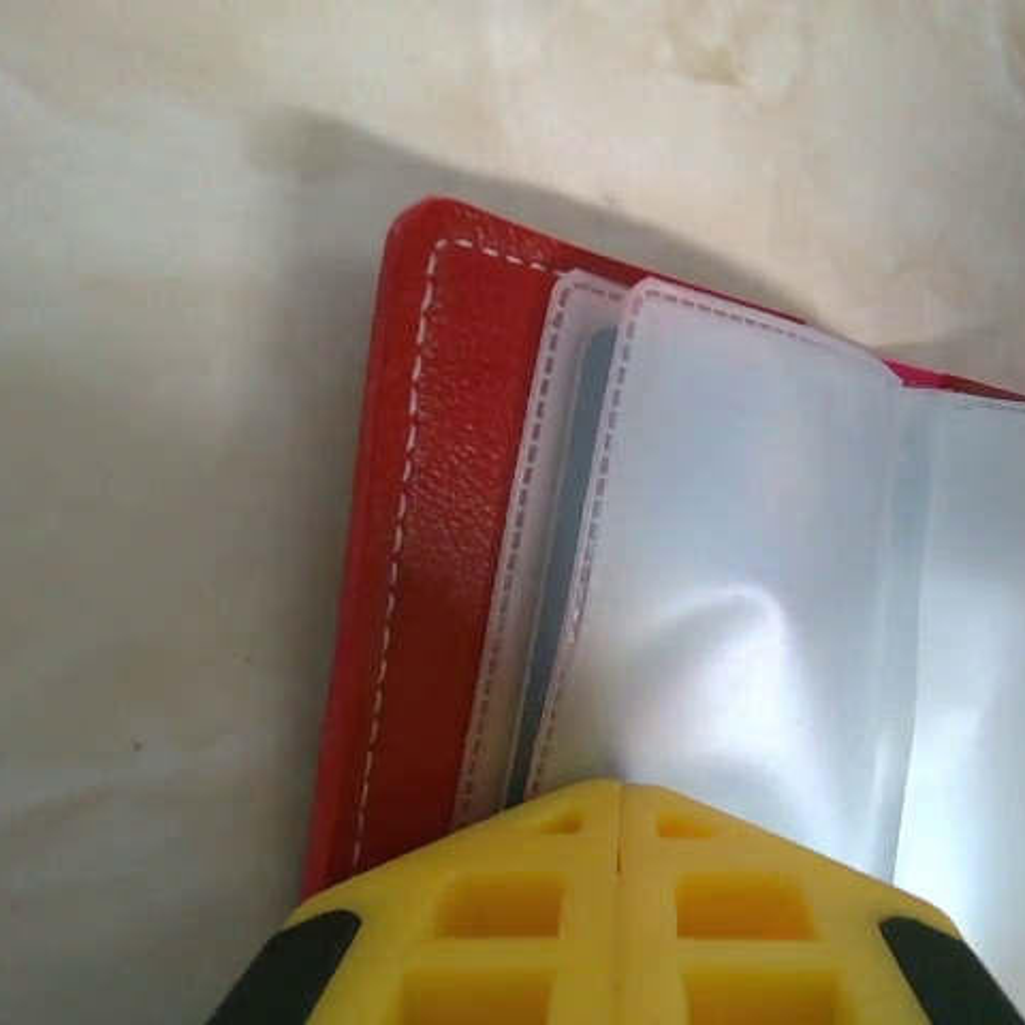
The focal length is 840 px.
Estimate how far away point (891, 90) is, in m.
0.13
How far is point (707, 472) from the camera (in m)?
0.10
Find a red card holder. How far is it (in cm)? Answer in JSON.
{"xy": [466, 278], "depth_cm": 7.7}
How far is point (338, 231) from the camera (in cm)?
7.8
